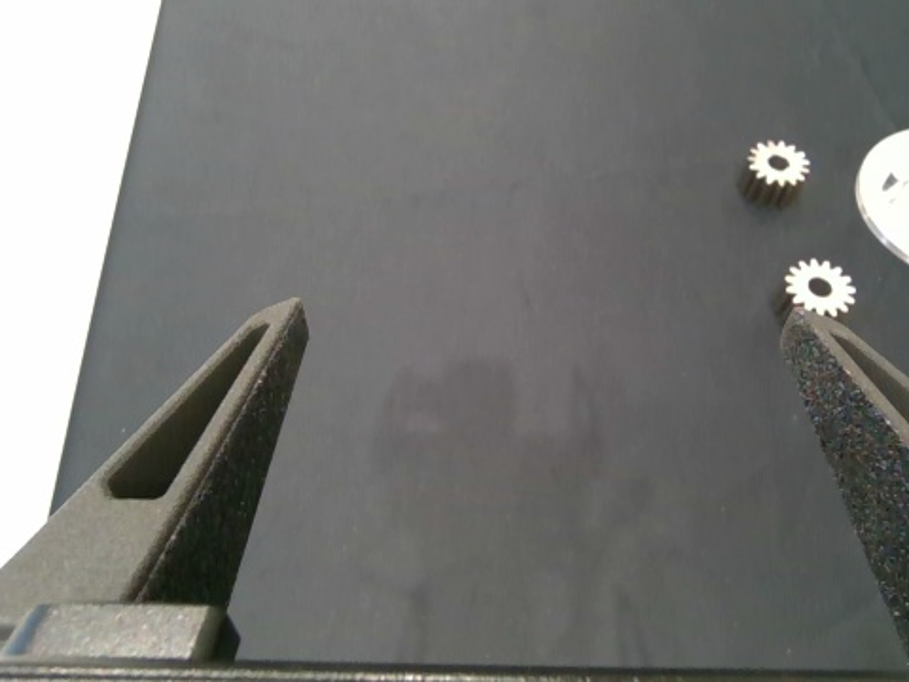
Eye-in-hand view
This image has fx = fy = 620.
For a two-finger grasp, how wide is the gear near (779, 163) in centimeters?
3.8 cm

